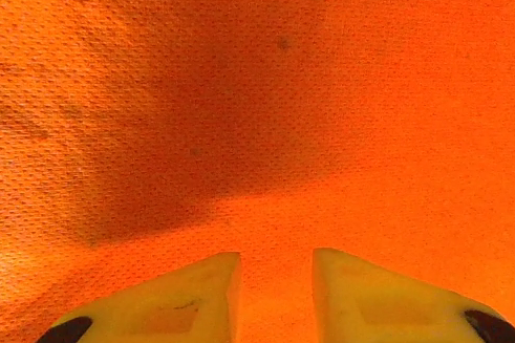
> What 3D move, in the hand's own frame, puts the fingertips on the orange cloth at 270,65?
Left 0.2 cm, up 4.1 cm and forward 2.3 cm.
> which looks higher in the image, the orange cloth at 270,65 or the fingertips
The orange cloth at 270,65.
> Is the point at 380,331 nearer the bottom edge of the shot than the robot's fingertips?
Yes.
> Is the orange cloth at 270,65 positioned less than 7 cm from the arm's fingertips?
Yes.
